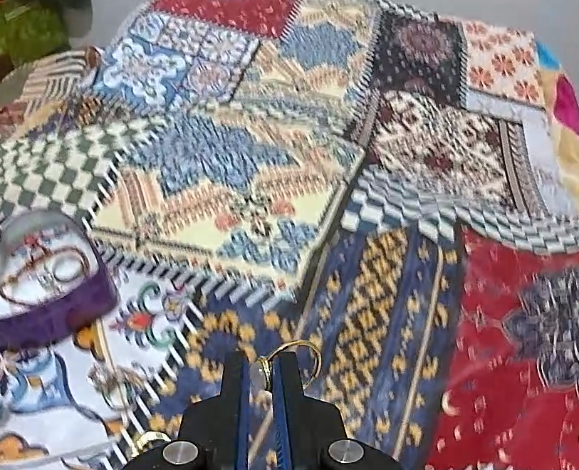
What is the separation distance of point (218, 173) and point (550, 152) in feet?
1.509

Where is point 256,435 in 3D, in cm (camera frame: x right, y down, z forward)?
(-1.6, 10.4, 21.3)

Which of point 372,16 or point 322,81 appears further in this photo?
point 372,16

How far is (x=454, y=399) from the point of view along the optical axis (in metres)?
0.215

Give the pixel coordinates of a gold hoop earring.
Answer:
[300, 353]

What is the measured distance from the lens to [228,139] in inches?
14.89

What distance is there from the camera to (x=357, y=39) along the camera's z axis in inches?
24.82

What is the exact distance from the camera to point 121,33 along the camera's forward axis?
0.637 metres

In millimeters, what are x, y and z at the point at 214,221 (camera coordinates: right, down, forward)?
(-50, -9, 290)

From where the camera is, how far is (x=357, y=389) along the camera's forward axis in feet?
0.759

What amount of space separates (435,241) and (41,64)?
1168 millimetres

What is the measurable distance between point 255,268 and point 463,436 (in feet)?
0.502

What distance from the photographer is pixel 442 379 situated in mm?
228

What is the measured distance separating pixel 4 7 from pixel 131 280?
1.571 metres

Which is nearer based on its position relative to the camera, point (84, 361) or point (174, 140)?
point (84, 361)

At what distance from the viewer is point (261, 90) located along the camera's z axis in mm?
579

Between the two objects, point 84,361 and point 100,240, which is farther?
point 100,240

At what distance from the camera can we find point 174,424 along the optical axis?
0.694 feet
